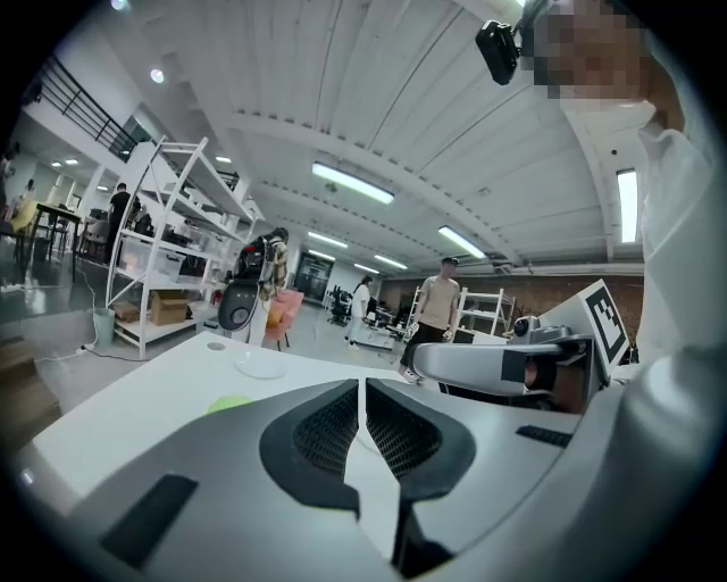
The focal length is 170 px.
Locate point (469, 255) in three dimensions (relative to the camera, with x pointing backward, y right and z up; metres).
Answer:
(-3.923, 2.725, 0.975)

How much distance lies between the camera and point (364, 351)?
353.2cm

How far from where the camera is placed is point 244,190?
2.68 meters

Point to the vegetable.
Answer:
(231, 404)

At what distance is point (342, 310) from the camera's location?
5713 mm

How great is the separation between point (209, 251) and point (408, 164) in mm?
2938

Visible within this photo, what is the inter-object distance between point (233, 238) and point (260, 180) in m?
1.86

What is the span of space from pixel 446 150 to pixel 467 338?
3.44m

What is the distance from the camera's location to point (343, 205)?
3.62 meters

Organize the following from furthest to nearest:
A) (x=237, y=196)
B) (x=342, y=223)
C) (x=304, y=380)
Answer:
(x=342, y=223)
(x=237, y=196)
(x=304, y=380)

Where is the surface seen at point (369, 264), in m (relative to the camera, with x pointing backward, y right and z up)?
(-5.806, 0.245, 0.994)

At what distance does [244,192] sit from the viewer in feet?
8.83

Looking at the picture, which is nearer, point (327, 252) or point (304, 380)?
point (304, 380)

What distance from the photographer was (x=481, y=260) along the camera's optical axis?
3.73 metres

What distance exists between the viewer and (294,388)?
0.41 m

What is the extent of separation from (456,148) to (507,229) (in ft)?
6.18

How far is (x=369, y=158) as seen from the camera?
193.6cm
